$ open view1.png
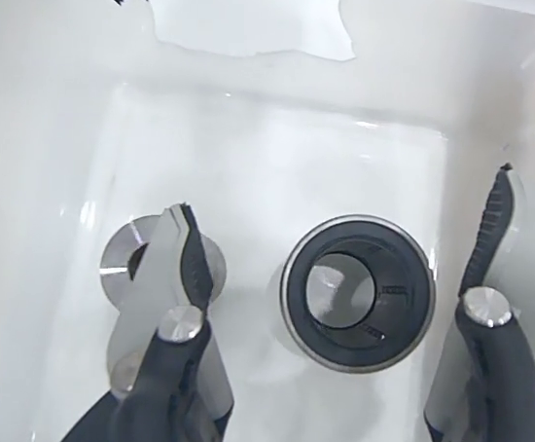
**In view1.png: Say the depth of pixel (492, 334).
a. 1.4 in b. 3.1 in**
b

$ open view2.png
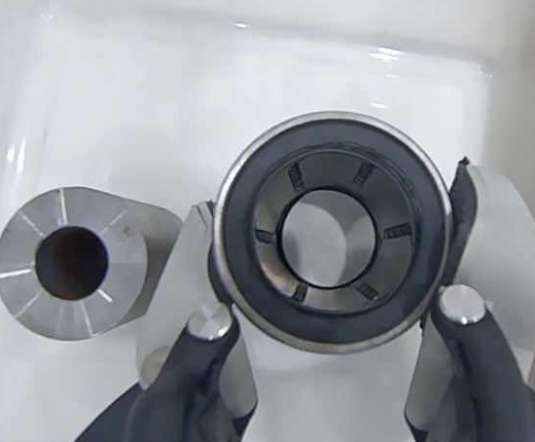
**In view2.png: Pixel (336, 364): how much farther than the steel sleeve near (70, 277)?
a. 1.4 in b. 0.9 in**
a

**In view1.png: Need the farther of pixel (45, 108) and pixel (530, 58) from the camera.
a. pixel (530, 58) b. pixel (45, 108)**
b

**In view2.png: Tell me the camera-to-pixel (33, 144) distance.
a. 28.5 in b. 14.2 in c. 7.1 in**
c

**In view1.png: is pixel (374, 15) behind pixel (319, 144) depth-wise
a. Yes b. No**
b

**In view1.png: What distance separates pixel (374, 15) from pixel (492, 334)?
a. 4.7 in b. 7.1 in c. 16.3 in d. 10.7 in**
a

